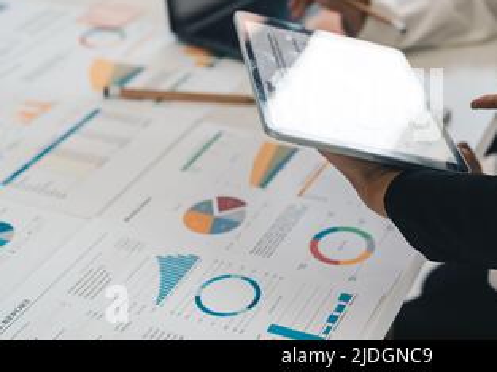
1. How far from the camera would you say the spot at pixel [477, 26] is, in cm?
158.8 cm
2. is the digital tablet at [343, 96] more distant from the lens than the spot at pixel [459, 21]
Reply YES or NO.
NO
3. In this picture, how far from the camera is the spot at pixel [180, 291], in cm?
116.7 cm
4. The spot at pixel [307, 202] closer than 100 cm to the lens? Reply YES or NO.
NO
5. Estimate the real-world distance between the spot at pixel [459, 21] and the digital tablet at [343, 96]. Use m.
0.388 m
